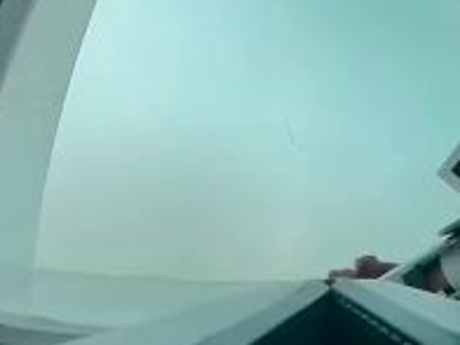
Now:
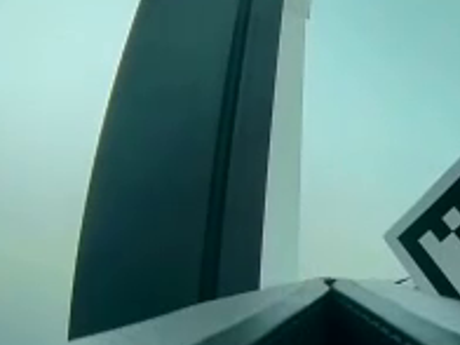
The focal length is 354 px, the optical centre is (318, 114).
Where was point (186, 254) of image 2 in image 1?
out of view
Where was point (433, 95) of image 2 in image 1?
[307, 31]
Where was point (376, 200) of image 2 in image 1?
[185, 165]
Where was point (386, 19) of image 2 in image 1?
out of view
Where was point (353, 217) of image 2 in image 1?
[140, 185]
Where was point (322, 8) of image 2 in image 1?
out of view
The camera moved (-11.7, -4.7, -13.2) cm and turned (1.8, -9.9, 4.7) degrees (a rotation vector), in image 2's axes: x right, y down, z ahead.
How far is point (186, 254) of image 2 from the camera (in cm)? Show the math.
Match in image 1: out of view, so can't triangulate
Estimated depth: about 20.7 cm
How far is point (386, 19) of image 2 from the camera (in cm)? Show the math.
Match in image 1: out of view, so can't triangulate
Estimated depth: about 50.2 cm
